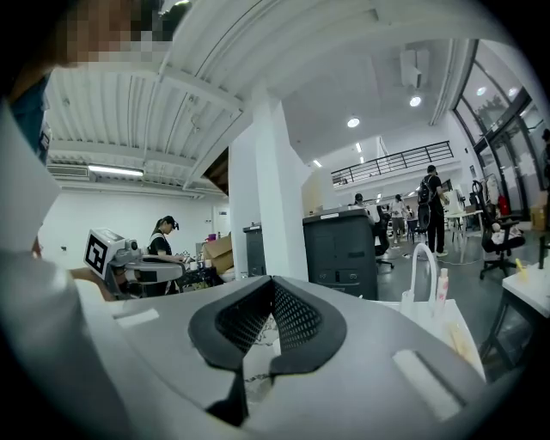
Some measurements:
For point (x=333, y=157) and point (x=241, y=142), whose distance to the camera is larger?
[1] point (x=241, y=142)
[2] point (x=333, y=157)
Answer:
[2] point (x=333, y=157)
For point (x=343, y=166) and point (x=251, y=261), whose distance to the camera is larger?
[1] point (x=251, y=261)
[2] point (x=343, y=166)
Answer:
[2] point (x=343, y=166)
For point (x=283, y=123) and point (x=166, y=148), whose distance to the camera is larger?
[1] point (x=283, y=123)
[2] point (x=166, y=148)
Answer:
[2] point (x=166, y=148)
